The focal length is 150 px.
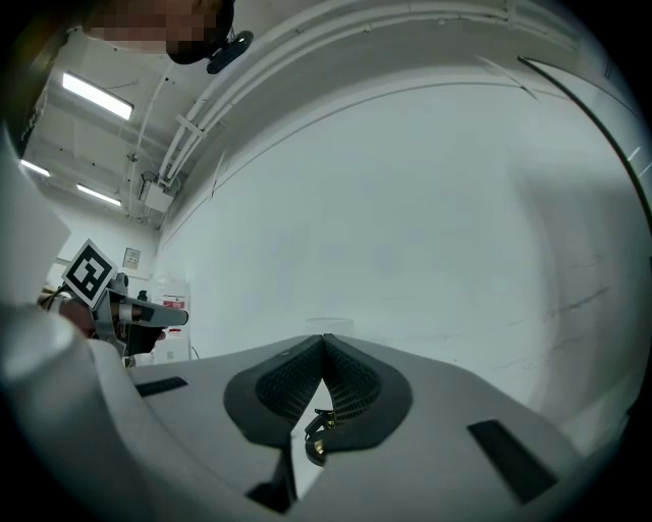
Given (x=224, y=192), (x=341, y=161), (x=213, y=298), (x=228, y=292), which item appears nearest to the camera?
(x=341, y=161)

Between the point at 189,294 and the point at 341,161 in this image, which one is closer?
the point at 341,161

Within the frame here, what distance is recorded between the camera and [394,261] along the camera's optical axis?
419 millimetres

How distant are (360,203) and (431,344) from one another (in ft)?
1.583

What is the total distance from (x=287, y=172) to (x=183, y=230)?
1967mm

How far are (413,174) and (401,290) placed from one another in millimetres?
389

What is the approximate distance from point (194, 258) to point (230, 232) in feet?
2.241

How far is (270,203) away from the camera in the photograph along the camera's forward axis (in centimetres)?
76.6

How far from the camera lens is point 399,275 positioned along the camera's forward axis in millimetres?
402

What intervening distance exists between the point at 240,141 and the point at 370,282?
6.773ft

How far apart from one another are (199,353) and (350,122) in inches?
68.61

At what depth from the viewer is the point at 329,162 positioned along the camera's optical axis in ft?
2.115

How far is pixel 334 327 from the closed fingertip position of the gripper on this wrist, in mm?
378

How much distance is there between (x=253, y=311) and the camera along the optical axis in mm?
625

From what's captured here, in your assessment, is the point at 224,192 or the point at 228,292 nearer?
the point at 228,292

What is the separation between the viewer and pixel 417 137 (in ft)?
1.547

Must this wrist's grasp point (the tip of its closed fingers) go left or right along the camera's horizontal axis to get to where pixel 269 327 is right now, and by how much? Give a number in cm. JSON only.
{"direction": "left", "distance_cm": 21.4}

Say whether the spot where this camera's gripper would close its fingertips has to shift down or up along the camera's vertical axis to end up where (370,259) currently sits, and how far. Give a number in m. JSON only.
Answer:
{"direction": "up", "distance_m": 0.046}

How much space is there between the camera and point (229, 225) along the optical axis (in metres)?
0.929

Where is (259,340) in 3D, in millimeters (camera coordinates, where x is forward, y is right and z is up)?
(568, -275, -345)

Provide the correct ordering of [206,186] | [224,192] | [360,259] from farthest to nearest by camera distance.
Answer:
1. [206,186]
2. [224,192]
3. [360,259]

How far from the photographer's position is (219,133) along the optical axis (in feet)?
6.094

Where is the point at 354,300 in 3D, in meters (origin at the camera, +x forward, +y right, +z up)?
(0.444, 0.085, -0.128)

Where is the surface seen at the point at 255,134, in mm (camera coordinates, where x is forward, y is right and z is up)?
(1261, -726, 1277)

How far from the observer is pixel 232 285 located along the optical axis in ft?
2.446

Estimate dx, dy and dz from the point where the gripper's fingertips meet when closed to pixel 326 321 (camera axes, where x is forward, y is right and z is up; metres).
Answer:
(0.357, 0.011, -0.150)
